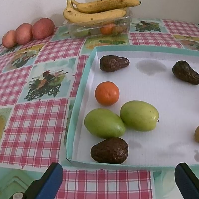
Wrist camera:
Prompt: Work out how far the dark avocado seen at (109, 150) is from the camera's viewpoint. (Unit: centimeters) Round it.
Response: 17 cm

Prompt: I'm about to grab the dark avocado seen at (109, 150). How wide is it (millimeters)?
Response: 30 mm

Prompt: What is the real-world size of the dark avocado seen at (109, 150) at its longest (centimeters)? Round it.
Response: 4 cm

